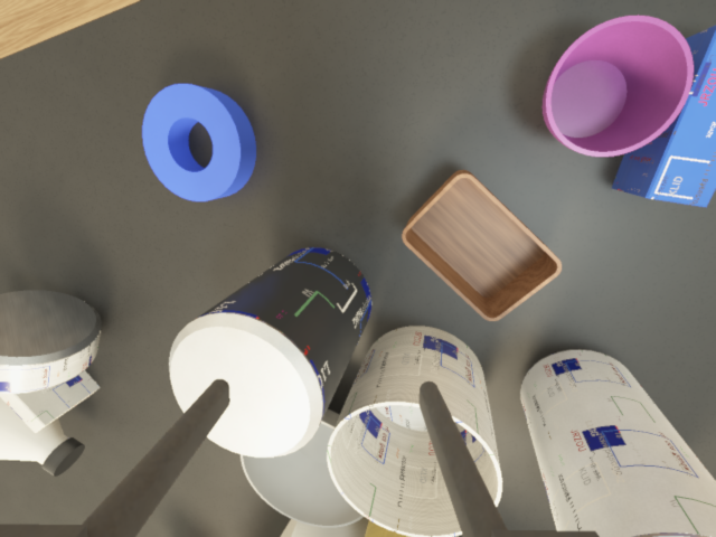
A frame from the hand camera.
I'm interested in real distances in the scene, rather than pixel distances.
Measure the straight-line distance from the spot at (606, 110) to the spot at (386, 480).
Roughly 239 mm.

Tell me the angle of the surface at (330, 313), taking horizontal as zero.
Roughly 90 deg.

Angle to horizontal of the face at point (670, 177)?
Roughly 0 deg.

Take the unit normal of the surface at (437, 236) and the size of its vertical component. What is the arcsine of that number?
Roughly 90 deg.

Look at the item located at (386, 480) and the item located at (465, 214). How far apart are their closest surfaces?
Roughly 32 mm.

